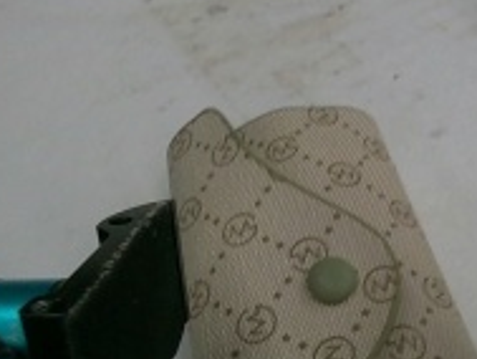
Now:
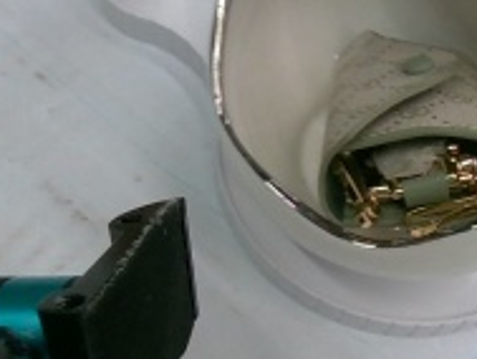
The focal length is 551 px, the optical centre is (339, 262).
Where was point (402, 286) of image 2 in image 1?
out of view
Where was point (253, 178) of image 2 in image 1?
out of view
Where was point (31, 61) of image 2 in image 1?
out of view
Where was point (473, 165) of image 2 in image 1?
out of view
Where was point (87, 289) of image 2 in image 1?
on the gripper
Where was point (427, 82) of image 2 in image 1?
out of view
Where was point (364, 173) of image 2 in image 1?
out of view
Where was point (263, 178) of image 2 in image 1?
out of view
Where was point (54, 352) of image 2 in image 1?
on the gripper
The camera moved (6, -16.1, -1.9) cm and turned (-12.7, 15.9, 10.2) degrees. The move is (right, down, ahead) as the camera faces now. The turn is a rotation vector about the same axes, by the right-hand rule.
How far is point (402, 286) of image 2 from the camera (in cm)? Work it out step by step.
Same point in image 1: out of view, so can't triangulate
Estimated depth ≈ 21.9 cm
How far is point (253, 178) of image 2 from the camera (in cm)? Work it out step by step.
Same point in image 1: out of view, so can't triangulate
Estimated depth ≈ 16.6 cm
